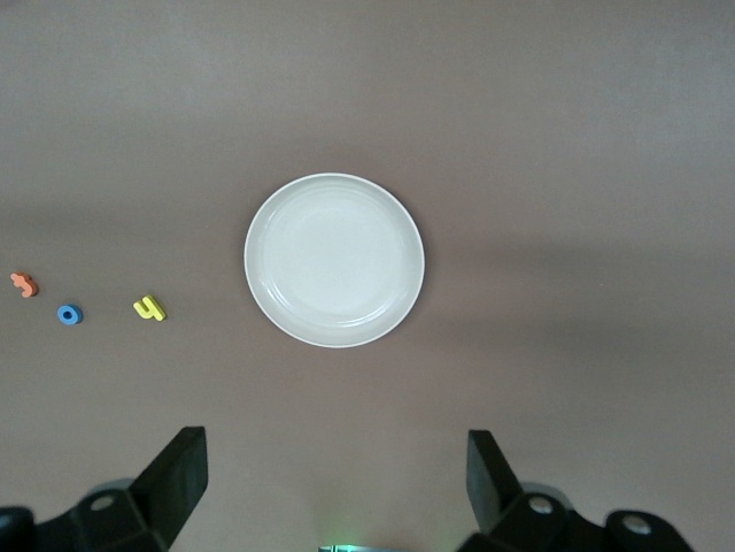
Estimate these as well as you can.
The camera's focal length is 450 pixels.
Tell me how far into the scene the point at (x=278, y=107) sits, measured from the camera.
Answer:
About 18.4 in
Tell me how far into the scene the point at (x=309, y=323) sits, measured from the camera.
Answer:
About 20.8 in
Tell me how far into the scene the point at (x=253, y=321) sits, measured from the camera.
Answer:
About 21.3 in
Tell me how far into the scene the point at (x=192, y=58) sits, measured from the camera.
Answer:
About 17.9 in
